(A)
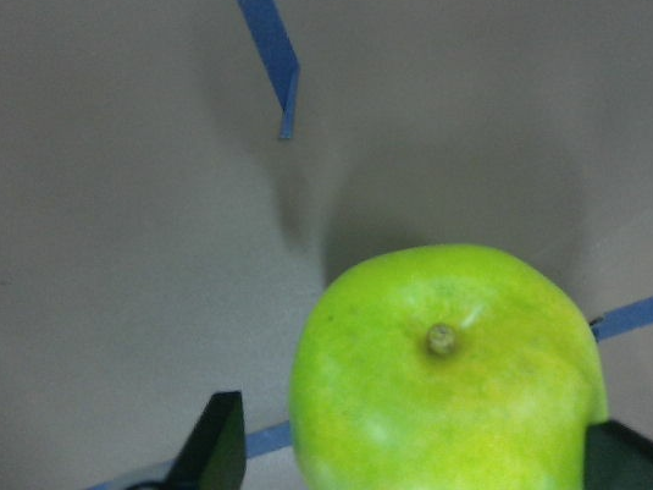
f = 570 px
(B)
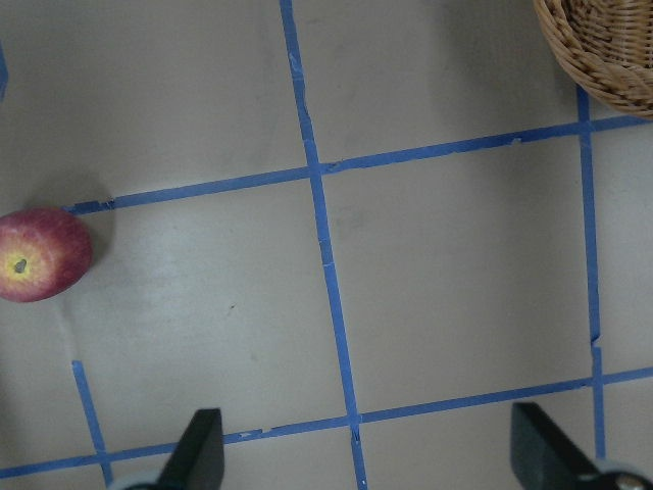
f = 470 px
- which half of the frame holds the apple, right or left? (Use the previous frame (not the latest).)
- right
